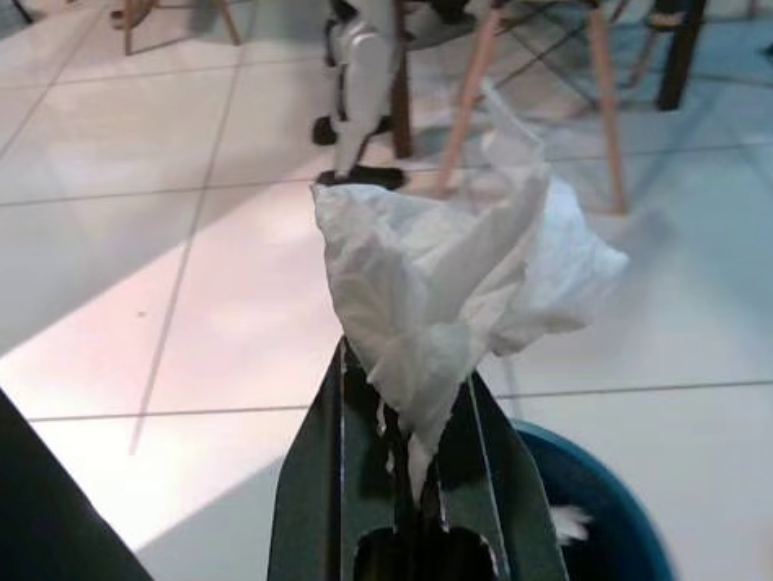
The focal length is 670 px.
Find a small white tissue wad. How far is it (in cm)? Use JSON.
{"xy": [437, 284], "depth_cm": 7.7}
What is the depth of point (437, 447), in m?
0.074
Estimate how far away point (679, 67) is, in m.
1.318
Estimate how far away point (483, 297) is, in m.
0.076
